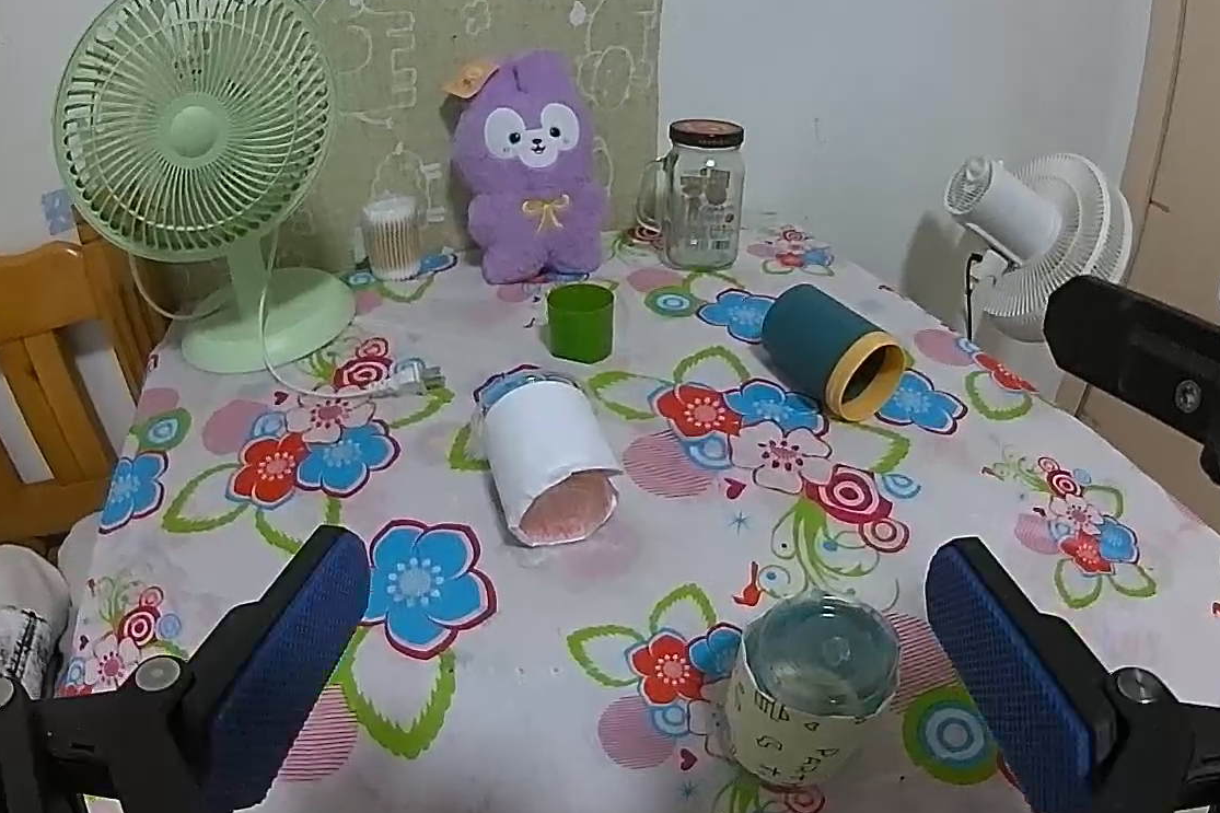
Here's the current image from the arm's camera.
- From the camera's view, which of the two is not the leftmost: the white cup at (550, 457) or the pale yellow cartoon cup at (815, 694)? Format: JSON
- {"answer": "the pale yellow cartoon cup"}
- In top-left-origin pixel coordinates, would checking whether the y of the white fan at (1042, 233) is below the y of the white cup at (550, 457) numerically return true? Format: JSON
- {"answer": "yes"}
- If a robot asked for the item further left, in the camera's view, chose wrongly, which did it take, the small green cup at (579, 321) or the pale yellow cartoon cup at (815, 694)? Format: JSON
- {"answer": "the pale yellow cartoon cup"}
- Seen from the camera, does reaching the small green cup at (579, 321) from its left put the hand between the white fan at (1042, 233) and the small green cup at (579, 321)? Format: JSON
- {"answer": "no"}
- A gripper starting at the camera moves straight at a fixed speed. Which of the pale yellow cartoon cup at (815, 694) or the white fan at (1042, 233) takes less time to reach? Format: JSON
- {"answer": "the pale yellow cartoon cup"}
- If you read the image row by row starting at the top edge, which of the white fan at (1042, 233) or the pale yellow cartoon cup at (815, 694) comes up first? Format: JSON
- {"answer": "the white fan"}
